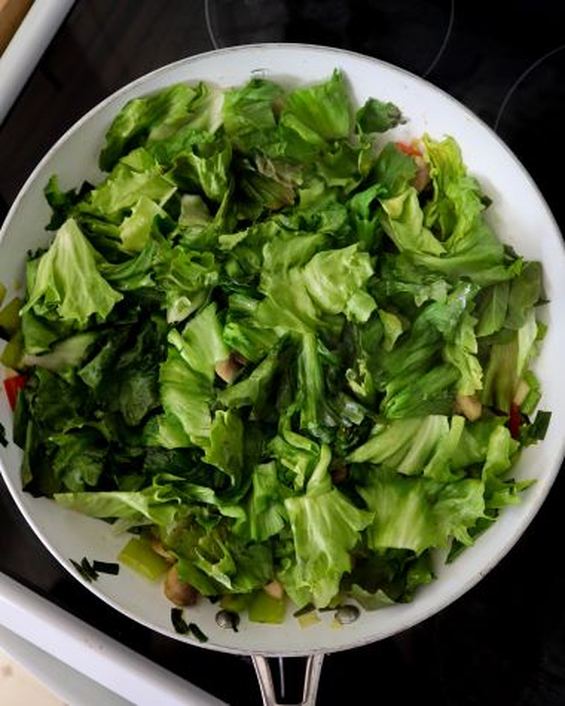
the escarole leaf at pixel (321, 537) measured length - 3.0 inches.
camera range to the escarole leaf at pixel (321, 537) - 24.8 inches.
